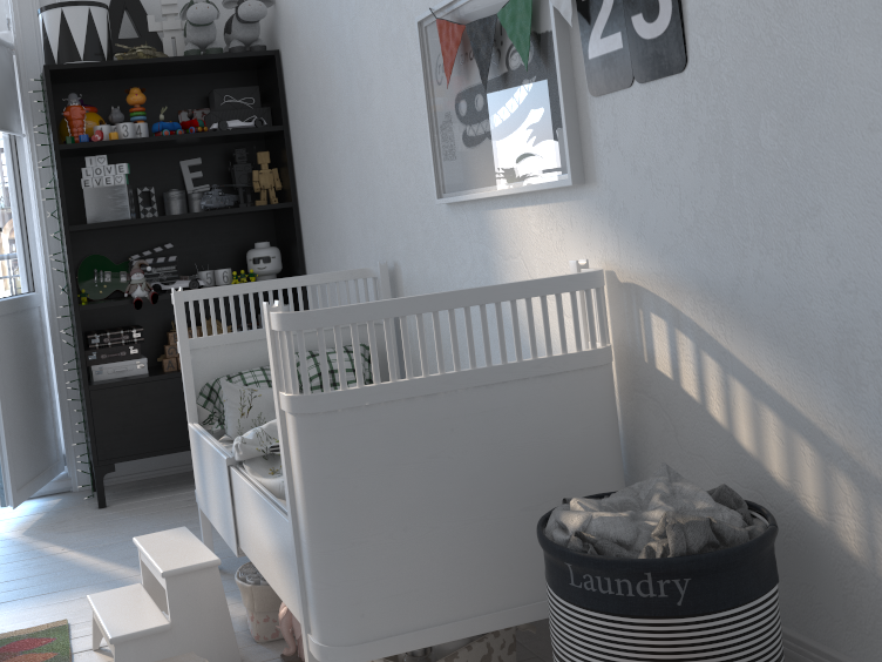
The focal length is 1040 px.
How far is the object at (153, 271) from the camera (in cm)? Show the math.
Edge pixels: (129, 279), (187, 279)
Physical size ≈ 23.6 cm
Apparent size = 187 − 129 = 58 px
Distance = focal length × physical size / apparent size = 1040 × 23.6 / 58 = 423.2 cm
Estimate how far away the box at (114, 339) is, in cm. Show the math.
Edge pixels: (86, 342), (143, 334)
Physical size ≈ 22.6 cm
Apparent size = √((143 − 86)² + (342 − 334)²) = 58 px
Distance = focal length × physical size / apparent size = 1040 × 22.6 / 58 = 405.2 cm
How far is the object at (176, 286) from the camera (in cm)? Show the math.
Edge pixels: (152, 287), (202, 283)
Physical size ≈ 19.9 cm
Apparent size = √((202 − 152)² + (287 − 283)²) = 50 px
Distance = focal length × physical size / apparent size = 1040 × 19.9 / 50 = 413.9 cm
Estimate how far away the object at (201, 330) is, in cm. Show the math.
Edge pixels: (157, 360), (222, 321)
Physical size ≈ 30.9 cm
Apparent size = √((222 − 157)² + (360 − 321)²) = 76 px
Distance = focal length × physical size / apparent size = 1040 × 30.9 / 76 = 422.8 cm
